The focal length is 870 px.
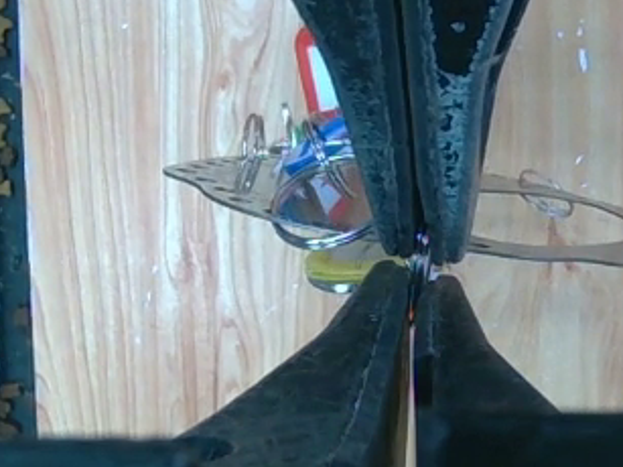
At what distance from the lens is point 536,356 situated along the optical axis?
1.117ft

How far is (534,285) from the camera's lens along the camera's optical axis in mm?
336

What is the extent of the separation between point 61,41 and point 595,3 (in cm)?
20.1

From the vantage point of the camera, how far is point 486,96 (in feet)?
0.340

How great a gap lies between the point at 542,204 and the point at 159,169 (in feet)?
0.482

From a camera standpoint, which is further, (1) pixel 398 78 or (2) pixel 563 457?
(1) pixel 398 78

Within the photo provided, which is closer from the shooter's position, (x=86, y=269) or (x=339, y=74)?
(x=339, y=74)

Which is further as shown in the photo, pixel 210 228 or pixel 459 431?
pixel 210 228

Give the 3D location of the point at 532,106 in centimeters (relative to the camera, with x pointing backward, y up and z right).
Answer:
(-32.6, 4.9, 8.6)

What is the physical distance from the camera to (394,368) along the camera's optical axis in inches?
3.87

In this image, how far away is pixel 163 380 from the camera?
0.353m

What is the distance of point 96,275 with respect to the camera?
348mm

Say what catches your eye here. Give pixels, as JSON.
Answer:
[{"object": "keyring", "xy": [321, 199]}, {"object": "yellow tag", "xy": [337, 267]}, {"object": "red tag", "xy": [311, 76]}]

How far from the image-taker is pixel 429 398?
88mm

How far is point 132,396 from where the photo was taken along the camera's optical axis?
355 mm

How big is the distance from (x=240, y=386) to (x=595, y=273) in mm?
146

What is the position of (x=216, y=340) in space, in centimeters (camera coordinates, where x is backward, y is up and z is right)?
(-34.9, -4.1, -3.5)

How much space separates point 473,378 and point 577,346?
0.263 m
